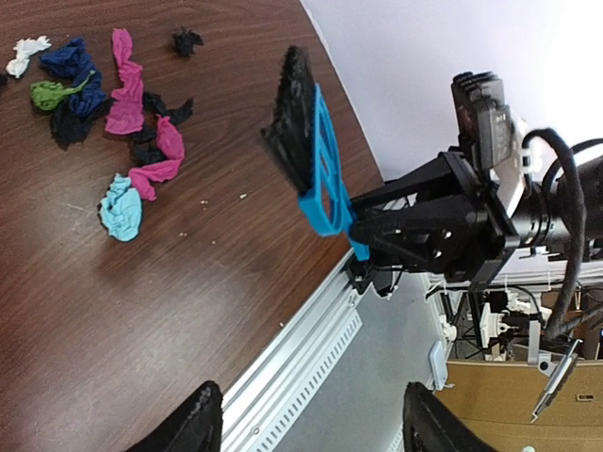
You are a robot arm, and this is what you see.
Find which of the spot at pixel (77, 200) and the spot at pixel (459, 351) lies farther from the camera. Format: JSON Answer: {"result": "spot at pixel (459, 351)"}
is the spot at pixel (241, 226) nearer to camera compared to the spot at pixel (165, 296)
Format: JSON Answer: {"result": false}
Distance of the spot at pixel (554, 249) from the lens, in centimeters? Format: JSON Answer: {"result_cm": 20.7}
